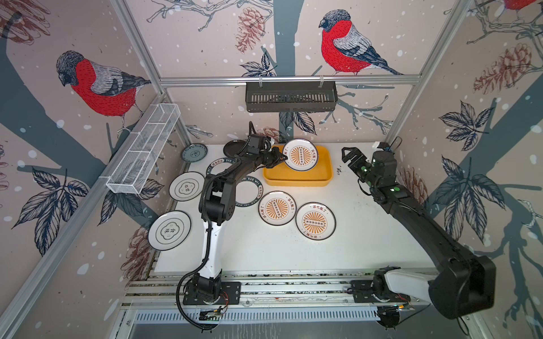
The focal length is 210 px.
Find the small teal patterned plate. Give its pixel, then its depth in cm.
(195, 152), 120.3 cm
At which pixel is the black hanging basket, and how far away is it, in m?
(269, 98), 1.071 m
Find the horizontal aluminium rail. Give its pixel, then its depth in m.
(259, 79), 0.915 m
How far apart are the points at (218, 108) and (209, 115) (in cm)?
7.7
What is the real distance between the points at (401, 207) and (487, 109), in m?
0.450
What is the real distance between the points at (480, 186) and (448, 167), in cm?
14.4
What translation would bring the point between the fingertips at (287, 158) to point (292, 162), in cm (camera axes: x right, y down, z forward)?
2.7, 1.9, -0.1
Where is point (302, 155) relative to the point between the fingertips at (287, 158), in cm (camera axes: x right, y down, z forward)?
7.5, -1.6, 1.6
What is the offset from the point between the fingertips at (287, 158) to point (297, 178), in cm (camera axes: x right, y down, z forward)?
5.0, 9.4, -0.9
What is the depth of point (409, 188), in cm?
106.1
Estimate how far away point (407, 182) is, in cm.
108.1
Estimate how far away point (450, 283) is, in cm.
40.1
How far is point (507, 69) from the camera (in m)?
0.582
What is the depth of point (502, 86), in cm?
59.5
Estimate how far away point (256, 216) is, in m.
0.944
